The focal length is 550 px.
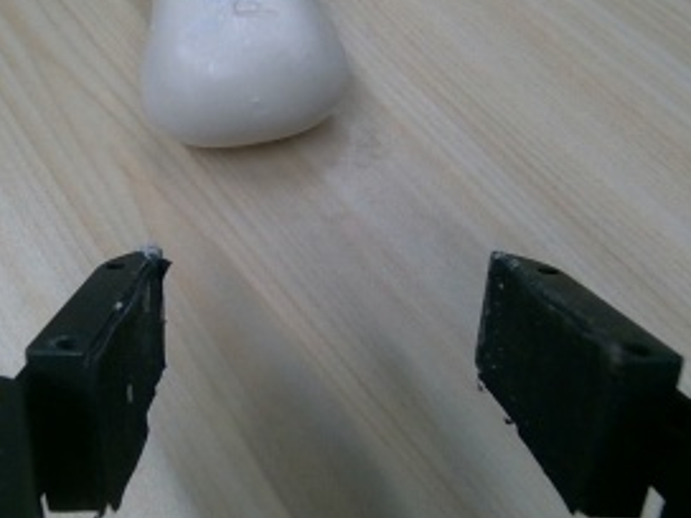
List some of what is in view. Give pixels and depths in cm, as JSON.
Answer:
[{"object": "soap bar", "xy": [240, 39], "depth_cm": 12.3}]

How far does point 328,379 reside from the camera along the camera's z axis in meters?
0.133

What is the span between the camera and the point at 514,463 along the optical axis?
13.3 cm

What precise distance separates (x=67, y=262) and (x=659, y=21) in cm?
18.2

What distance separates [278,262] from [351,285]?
1.9 cm

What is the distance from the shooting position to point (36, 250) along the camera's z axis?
0.134m

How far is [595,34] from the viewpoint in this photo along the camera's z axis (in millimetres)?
171

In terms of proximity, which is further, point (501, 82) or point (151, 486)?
point (501, 82)

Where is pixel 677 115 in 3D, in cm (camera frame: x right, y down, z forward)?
(9.1, -4.0, 16.5)

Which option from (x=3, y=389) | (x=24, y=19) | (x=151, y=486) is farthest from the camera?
(x=24, y=19)

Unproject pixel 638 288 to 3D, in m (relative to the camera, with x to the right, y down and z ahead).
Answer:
(0.073, 0.007, 0.149)

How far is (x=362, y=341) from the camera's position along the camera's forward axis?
0.449 ft

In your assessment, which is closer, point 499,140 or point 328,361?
point 328,361

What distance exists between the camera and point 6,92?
0.146m

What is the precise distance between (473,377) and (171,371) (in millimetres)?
72

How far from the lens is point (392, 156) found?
0.152 meters

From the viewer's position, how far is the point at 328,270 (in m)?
0.141

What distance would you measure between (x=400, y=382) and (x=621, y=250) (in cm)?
6.7
